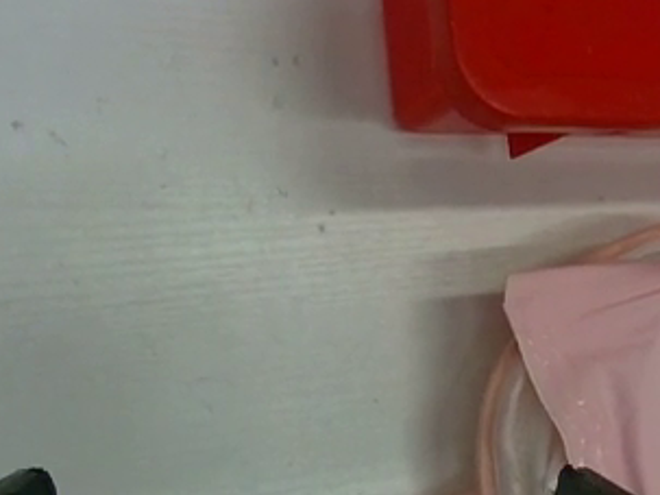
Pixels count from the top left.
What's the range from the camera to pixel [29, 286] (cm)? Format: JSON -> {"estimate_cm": 26.0}
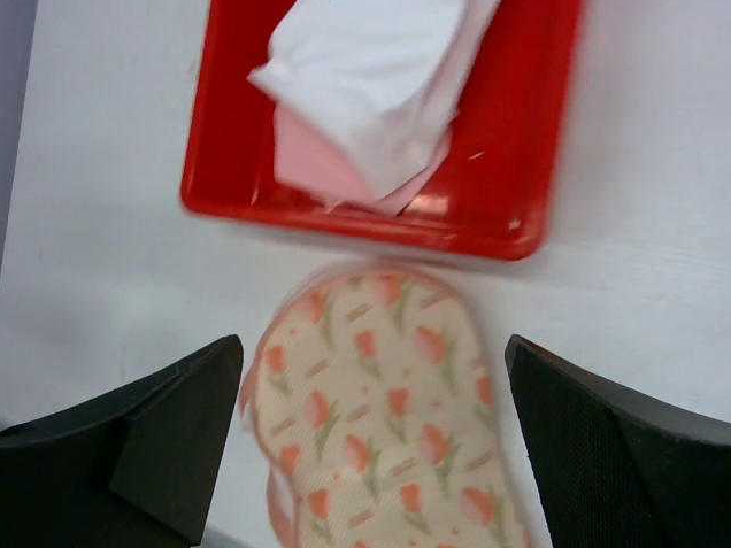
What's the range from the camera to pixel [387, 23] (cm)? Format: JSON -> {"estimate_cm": 33.5}
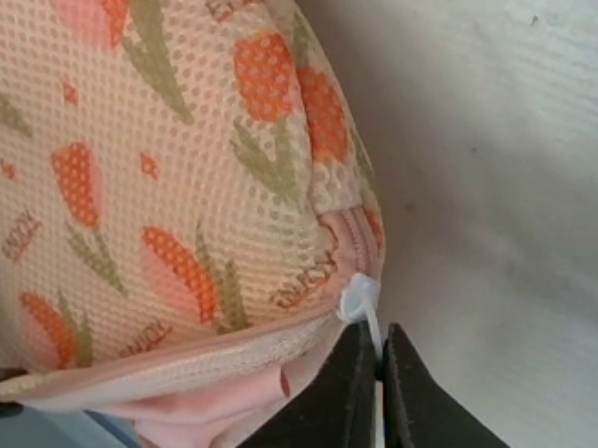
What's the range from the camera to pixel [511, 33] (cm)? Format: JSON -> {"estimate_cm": 16.3}
